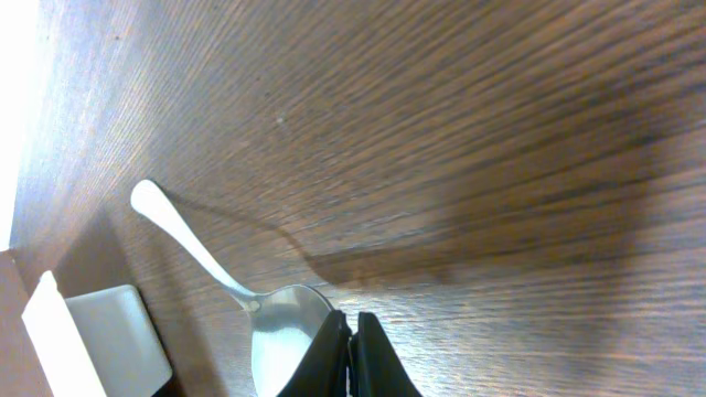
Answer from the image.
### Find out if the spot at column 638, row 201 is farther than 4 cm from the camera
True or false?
True.

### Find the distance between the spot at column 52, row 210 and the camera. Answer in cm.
41.8

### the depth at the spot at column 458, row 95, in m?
0.082

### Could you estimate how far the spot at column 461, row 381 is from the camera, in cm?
10.3

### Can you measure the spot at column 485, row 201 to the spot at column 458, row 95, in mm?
26

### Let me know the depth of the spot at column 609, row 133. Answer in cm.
6.6

